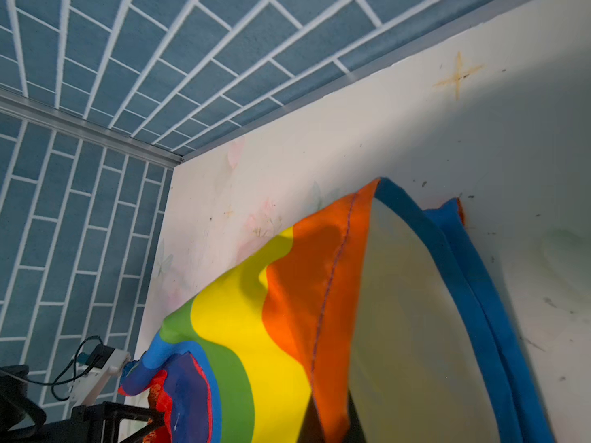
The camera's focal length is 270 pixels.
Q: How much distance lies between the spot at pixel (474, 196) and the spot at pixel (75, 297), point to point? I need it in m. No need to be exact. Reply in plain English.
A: The 3D distance between the spot at pixel (474, 196) and the spot at pixel (75, 297) comes to 0.75 meters.
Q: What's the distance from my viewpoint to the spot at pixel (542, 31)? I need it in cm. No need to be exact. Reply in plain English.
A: The depth of the spot at pixel (542, 31) is 15 centimeters.
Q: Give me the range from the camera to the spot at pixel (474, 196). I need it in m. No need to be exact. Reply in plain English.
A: Relative to the camera, the spot at pixel (474, 196) sits at a depth of 0.16 meters.
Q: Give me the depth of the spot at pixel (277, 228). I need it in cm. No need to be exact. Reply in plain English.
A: The spot at pixel (277, 228) sits 32 centimeters from the camera.
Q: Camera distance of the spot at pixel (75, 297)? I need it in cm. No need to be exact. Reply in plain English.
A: The z-distance from the camera to the spot at pixel (75, 297) is 62 centimeters.
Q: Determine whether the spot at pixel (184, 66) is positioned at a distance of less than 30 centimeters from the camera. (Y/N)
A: N.
